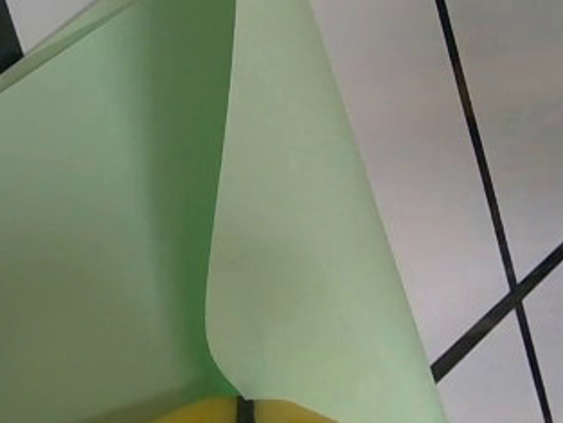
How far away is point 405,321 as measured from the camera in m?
0.13

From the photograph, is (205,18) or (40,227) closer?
(40,227)

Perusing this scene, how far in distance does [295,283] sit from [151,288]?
0.088ft

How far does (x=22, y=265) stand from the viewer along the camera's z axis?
0.268 feet

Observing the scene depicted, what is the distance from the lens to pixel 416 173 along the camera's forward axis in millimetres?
141

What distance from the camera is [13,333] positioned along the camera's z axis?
80mm

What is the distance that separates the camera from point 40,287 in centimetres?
8.3

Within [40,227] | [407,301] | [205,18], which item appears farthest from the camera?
[407,301]

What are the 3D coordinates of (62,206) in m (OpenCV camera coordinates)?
(-0.027, -0.001, 0.086)

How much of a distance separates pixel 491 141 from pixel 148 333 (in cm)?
10.0

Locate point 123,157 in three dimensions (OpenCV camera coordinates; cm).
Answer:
(-2.1, -0.7, 9.3)

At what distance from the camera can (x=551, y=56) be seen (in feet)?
0.62

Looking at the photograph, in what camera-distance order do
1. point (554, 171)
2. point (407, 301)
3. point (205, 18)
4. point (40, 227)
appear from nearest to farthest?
point (40, 227) < point (205, 18) < point (407, 301) < point (554, 171)

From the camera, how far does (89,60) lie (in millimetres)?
90

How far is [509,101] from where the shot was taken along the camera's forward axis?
0.17 m

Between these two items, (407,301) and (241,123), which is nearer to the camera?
(241,123)

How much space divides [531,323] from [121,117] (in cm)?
11.6

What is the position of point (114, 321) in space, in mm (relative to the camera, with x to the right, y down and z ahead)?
(-21, 14, 90)

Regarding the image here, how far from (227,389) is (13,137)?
47 millimetres

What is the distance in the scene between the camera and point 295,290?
0.369ft

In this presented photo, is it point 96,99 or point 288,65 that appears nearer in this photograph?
point 96,99

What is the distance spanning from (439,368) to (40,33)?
0.319 ft
